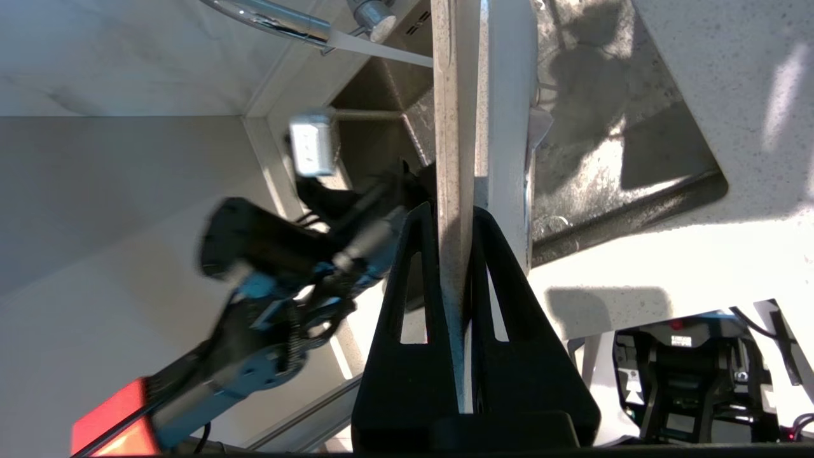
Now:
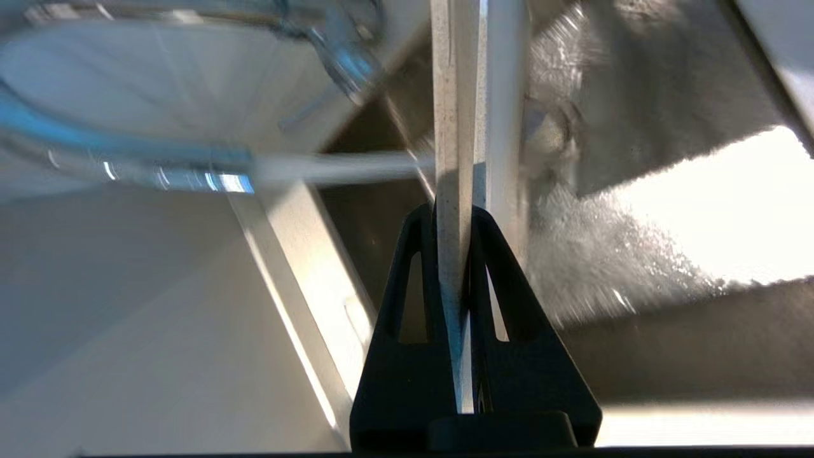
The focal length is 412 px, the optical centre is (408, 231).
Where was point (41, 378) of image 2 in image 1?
[96, 259]
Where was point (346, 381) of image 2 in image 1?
hidden
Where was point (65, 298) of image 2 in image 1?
[115, 201]
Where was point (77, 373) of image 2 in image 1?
[123, 260]
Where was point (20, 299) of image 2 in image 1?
[81, 196]
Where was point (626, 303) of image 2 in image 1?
[569, 220]
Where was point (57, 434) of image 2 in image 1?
[108, 303]
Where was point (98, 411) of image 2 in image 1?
[139, 293]
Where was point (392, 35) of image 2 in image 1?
out of view
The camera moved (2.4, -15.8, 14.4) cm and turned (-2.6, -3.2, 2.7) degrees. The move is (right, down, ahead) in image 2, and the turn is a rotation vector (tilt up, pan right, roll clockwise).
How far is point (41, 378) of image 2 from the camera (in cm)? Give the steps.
In image 1: (96, 259)
Lens distortion: small
Corrected for the turn = (96, 259) rotated by (2.6, 3.2, -2.7) degrees = (133, 253)
Shift in y = 253 - 378 = -125 px
Pixels from centre = 253 - 231 = 22 px
Depth = (focal length * move down - pixels from centre * move ahead) / shift = (412 * (-15.8) - 22 * 14.4) / (-125) = (-6509.6 - 316.8) / (-125) = -6826.4 / (-125) = 54.6 cm
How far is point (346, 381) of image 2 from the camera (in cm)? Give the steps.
In image 1: hidden, so can't triangulate
Depth by eye ~ 76.3 cm
